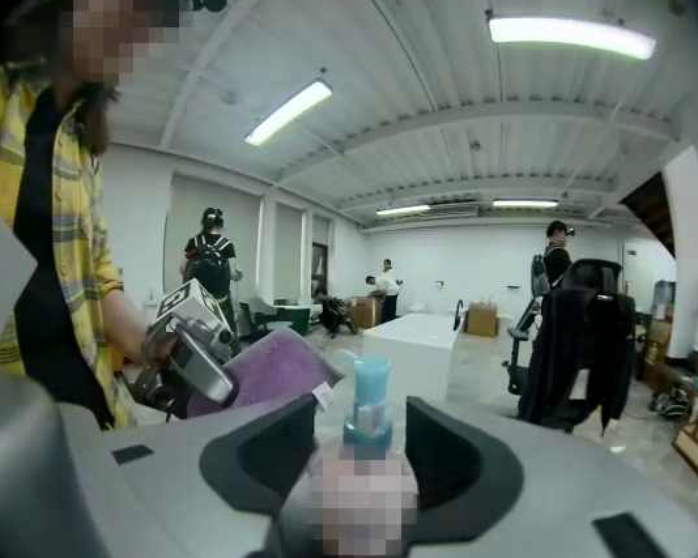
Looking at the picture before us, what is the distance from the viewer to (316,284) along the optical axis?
494.1 cm

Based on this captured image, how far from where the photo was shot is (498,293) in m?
3.635

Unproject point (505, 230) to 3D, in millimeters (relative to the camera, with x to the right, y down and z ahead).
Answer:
(3363, -1138, 3576)

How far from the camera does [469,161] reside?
2.571 metres

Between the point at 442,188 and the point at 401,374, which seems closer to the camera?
the point at 401,374

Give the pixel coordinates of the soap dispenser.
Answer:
(369,412)

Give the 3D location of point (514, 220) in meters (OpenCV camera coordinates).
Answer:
(3.479, -1.349, 3.394)

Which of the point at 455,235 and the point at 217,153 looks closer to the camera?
the point at 217,153

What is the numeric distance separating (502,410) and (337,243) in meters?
4.666

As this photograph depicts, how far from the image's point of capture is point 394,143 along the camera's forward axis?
97.53 inches

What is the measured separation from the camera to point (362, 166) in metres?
3.158

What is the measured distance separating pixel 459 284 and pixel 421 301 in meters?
0.986

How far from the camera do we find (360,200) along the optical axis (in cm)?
442.4

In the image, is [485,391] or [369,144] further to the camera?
[369,144]

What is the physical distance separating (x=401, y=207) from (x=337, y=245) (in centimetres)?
185.6

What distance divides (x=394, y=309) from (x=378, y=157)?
121.07 inches

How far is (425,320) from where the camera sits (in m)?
2.142

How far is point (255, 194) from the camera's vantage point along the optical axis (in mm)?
3341
